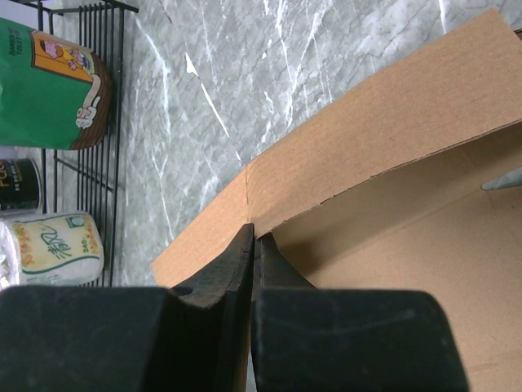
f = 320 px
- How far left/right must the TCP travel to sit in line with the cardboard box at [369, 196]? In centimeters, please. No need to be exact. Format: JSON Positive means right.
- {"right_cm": 7}
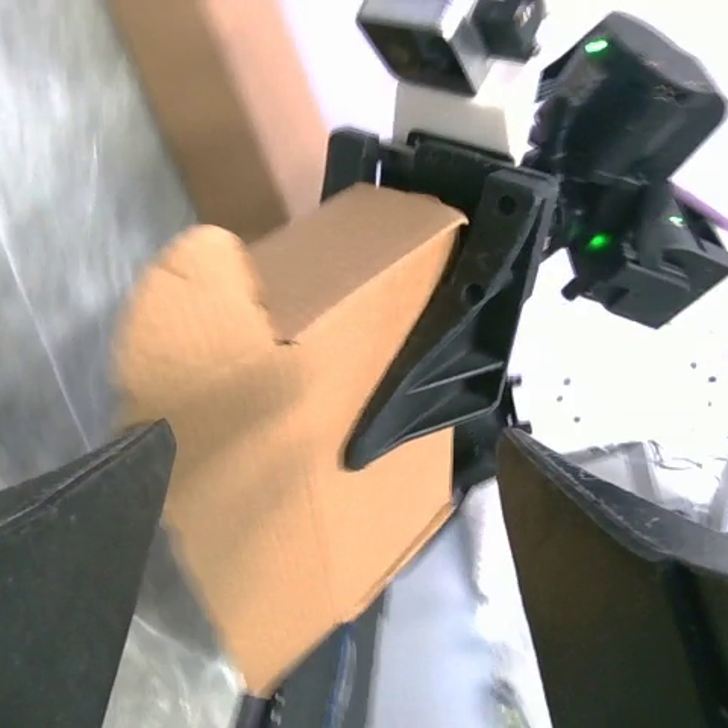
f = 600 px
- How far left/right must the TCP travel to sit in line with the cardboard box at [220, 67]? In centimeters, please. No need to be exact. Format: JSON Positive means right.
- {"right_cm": -8}
